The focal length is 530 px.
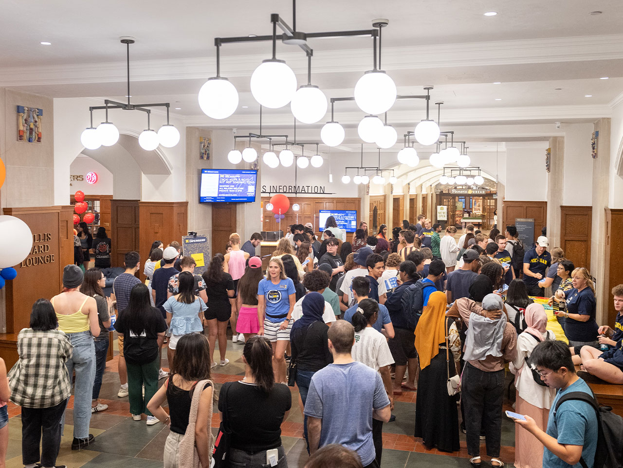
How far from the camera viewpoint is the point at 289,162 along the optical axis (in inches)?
347

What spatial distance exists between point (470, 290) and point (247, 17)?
290 centimetres

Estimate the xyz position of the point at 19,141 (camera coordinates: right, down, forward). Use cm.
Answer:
(-356, -113, 651)

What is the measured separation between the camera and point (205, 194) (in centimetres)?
1134

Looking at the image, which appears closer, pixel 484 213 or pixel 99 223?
pixel 99 223

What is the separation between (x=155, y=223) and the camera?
35.1 feet

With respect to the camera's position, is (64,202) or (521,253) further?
(521,253)

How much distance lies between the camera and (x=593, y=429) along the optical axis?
7.82 ft

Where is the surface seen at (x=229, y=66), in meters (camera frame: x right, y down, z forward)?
(-0.86, -1.76, 5.62)

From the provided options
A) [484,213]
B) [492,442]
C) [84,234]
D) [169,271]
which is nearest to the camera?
[492,442]

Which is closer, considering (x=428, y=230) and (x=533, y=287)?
(x=533, y=287)

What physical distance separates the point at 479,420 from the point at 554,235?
7799 millimetres

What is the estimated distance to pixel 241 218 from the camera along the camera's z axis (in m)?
12.1

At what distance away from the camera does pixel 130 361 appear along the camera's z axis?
188 inches

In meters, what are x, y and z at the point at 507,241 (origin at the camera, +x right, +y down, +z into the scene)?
(3.50, 0.13, 9.52)

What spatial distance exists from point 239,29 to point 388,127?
63.8 inches

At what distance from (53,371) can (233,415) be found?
1881mm

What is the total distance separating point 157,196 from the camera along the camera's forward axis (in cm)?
1073

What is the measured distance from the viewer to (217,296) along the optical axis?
631 cm

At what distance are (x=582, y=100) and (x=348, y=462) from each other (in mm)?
8835

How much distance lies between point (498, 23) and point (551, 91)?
3883 millimetres

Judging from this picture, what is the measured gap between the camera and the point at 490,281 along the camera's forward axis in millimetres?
4340

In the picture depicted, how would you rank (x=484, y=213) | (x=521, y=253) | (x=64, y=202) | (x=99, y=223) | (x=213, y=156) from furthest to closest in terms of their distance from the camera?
(x=484, y=213)
(x=99, y=223)
(x=213, y=156)
(x=521, y=253)
(x=64, y=202)
